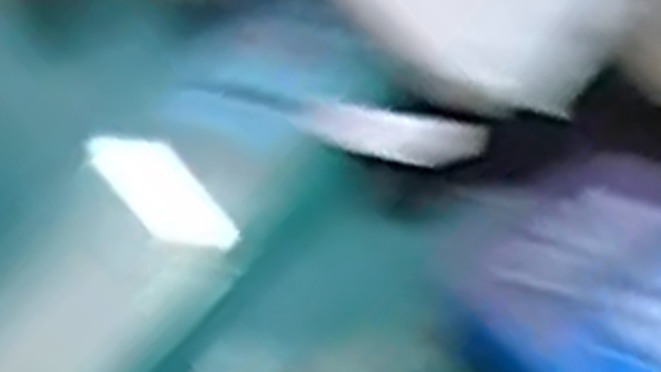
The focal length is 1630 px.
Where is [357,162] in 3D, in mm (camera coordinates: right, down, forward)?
(9, -8, 568)

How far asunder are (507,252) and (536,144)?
0.061 meters

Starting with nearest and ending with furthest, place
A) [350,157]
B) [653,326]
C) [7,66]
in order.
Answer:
[653,326]
[350,157]
[7,66]

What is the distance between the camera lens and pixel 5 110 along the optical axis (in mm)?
646

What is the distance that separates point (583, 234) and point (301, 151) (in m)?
0.110

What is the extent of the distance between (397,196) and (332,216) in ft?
0.085

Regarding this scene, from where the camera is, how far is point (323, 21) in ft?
2.022

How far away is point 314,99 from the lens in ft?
1.945

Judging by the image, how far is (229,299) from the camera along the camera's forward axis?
52.1 cm

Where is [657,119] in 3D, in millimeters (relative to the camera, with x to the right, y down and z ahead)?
(114, -23, 571)

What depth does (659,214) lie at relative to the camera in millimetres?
526

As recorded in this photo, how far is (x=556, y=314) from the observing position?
48.2 cm

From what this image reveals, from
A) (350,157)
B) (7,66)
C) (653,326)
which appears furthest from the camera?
(7,66)

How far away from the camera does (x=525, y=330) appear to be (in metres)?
0.482

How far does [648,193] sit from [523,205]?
41mm

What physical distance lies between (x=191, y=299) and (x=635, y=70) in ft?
0.571

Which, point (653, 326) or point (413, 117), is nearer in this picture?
point (653, 326)

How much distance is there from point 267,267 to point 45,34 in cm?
20.2

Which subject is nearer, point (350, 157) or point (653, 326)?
point (653, 326)

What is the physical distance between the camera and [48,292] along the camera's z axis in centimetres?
51.6

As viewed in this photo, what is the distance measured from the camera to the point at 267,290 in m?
0.526

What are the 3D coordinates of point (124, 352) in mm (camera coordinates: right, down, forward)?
(-64, 52, 503)
